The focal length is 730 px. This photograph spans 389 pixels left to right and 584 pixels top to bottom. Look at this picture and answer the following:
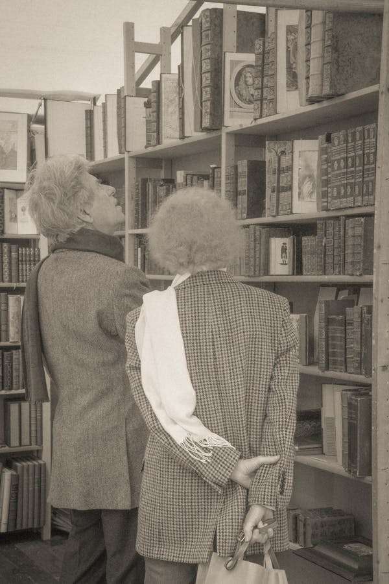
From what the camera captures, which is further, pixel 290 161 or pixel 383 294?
pixel 290 161

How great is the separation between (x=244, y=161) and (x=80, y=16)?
282 centimetres

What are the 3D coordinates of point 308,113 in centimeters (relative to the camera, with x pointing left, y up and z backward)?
(-38, 60, -246)

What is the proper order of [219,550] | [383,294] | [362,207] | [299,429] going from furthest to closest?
[299,429] > [362,207] > [383,294] > [219,550]

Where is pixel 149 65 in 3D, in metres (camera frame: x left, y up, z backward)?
(0.24, 1.18, -3.84)

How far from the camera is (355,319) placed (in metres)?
2.30

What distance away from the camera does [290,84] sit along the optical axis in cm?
253

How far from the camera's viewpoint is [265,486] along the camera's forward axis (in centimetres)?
152

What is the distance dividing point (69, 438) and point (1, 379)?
7.43 feet

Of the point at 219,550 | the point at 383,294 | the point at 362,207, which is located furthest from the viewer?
the point at 362,207

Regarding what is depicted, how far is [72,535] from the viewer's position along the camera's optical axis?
210 cm

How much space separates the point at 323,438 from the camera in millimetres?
2588

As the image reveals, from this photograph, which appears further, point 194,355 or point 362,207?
point 362,207

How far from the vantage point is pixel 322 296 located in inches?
107

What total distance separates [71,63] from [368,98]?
13.3 ft

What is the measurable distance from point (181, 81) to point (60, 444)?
1.65 metres

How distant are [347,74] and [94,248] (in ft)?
3.07

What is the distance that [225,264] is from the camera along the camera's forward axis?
167 cm

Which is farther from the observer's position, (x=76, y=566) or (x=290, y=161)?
(x=290, y=161)

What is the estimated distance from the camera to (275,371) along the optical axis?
1590 millimetres

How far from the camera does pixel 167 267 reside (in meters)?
1.69

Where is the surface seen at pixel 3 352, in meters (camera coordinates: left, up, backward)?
(1.08, -0.34, -4.15)

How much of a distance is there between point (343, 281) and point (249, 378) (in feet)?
3.28
